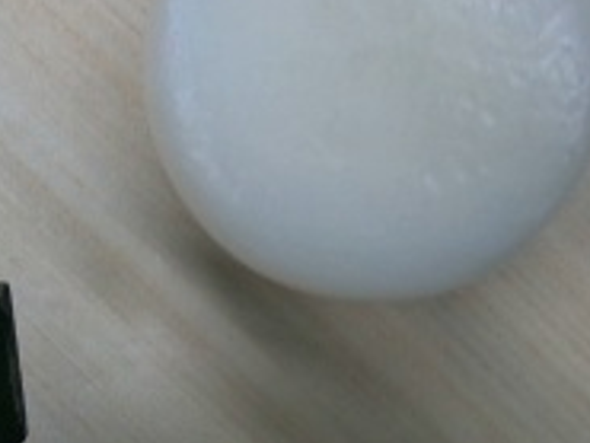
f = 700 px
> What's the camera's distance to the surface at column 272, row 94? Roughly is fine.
Roughly 9 cm
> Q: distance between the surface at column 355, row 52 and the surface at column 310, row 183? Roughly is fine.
Roughly 2 cm
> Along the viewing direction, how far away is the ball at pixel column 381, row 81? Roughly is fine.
Roughly 9 cm
